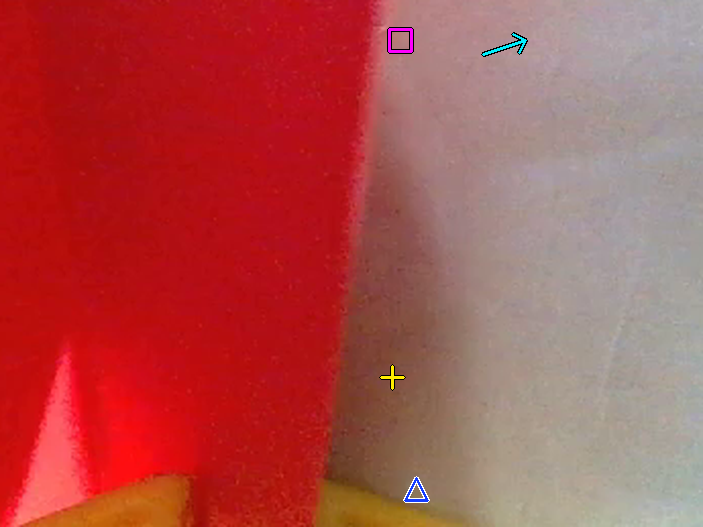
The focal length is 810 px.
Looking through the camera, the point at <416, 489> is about 8.5 cm away.
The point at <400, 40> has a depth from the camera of 7.1 cm.
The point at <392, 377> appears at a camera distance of 8.2 cm.
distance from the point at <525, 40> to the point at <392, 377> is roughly 3.5 cm
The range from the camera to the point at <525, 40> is 6.5 cm.
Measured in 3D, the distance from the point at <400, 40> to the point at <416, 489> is 4.5 cm.
